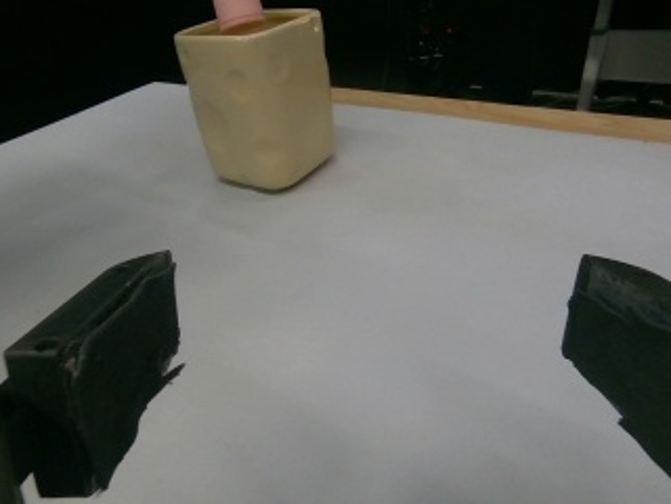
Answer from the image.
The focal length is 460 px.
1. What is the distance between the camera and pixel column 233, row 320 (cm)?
23.7 cm, roughly.
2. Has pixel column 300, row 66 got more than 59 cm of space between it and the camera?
no
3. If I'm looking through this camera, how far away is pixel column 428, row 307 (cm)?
It's 22.9 cm away.
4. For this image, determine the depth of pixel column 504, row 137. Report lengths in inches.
It's about 14.7 in away.
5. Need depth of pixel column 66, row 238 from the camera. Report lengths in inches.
Looks like 12.8 in.
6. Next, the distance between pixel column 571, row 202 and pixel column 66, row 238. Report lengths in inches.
It comes to 13.6 in.
